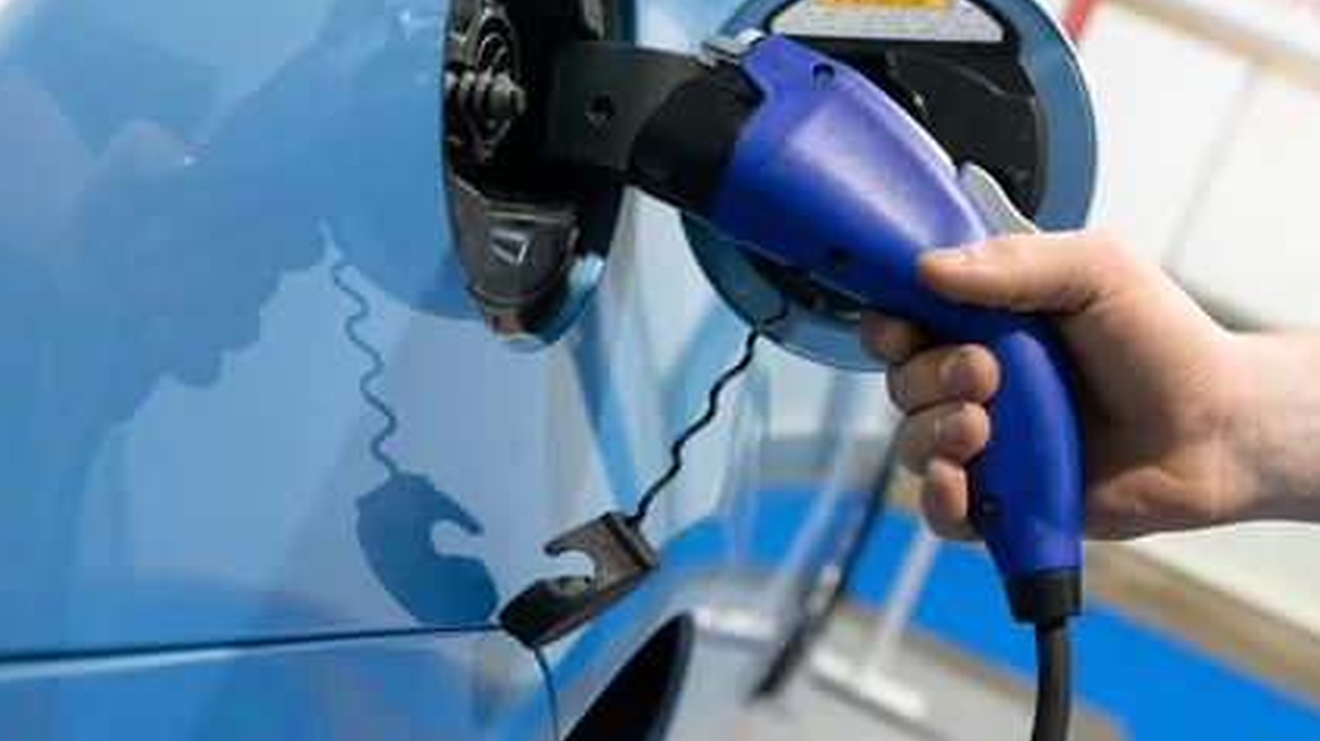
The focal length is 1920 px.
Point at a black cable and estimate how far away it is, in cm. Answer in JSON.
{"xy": [708, 411], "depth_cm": 69.6}
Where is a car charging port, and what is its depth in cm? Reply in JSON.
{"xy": [508, 76], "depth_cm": 62.8}
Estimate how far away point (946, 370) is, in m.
0.65
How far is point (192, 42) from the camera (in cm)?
44.8
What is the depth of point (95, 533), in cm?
43.8
